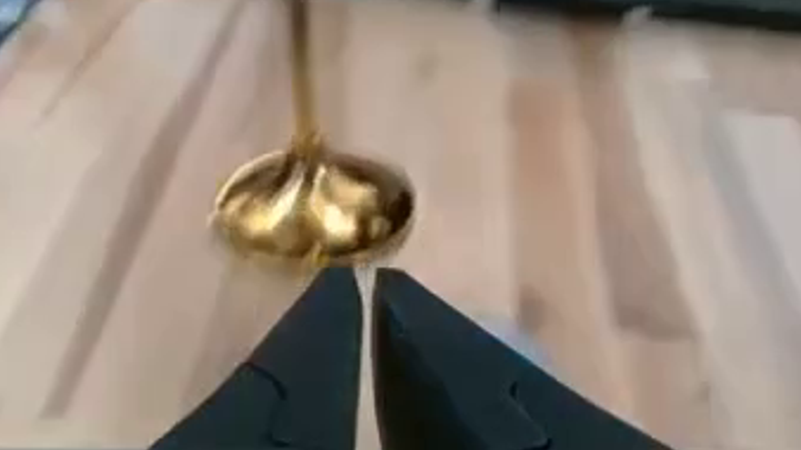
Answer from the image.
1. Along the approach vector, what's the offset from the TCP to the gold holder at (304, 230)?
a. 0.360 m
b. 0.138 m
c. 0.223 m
c
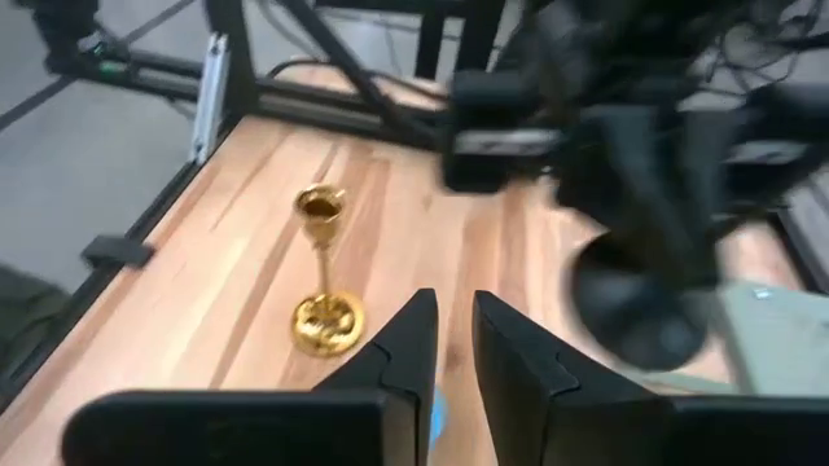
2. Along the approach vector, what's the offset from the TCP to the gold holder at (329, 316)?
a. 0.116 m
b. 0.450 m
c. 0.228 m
c
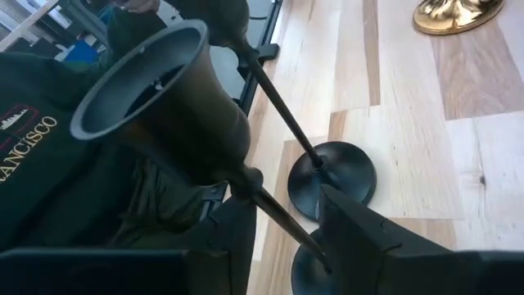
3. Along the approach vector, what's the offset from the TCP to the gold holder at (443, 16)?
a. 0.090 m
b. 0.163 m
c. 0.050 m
b
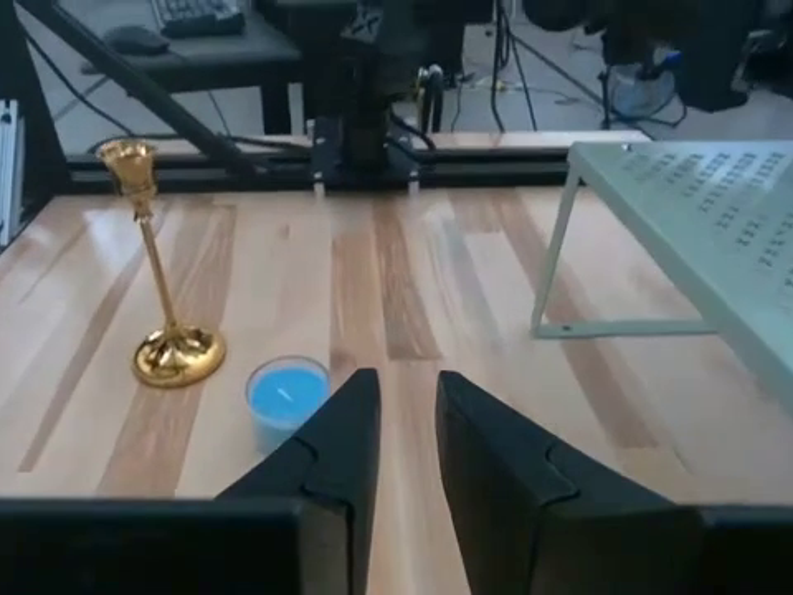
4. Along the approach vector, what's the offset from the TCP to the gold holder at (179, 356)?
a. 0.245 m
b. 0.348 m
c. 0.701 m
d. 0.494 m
a
